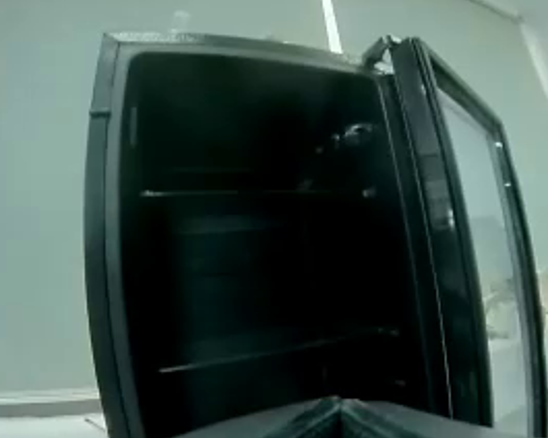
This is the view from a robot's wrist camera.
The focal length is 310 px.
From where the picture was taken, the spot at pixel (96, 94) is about 31.1 centimeters away.
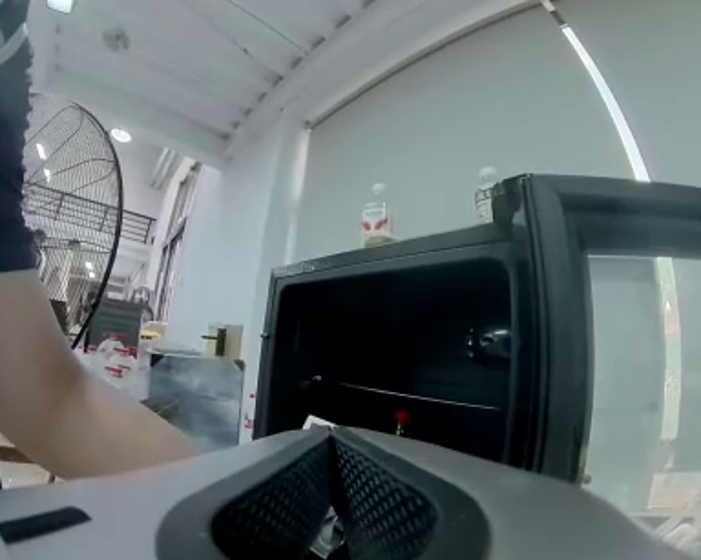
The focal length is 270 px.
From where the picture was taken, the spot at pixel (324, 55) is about 165.3 centimeters away.
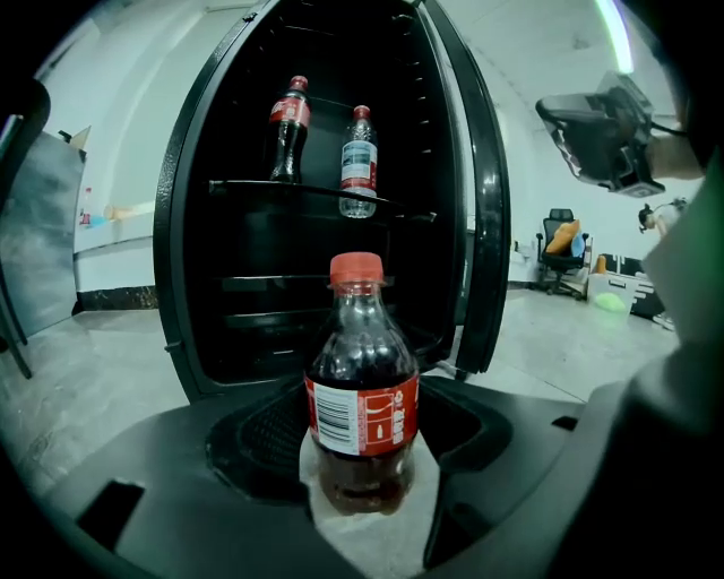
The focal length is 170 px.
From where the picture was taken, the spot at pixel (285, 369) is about 16.8 centimeters away.
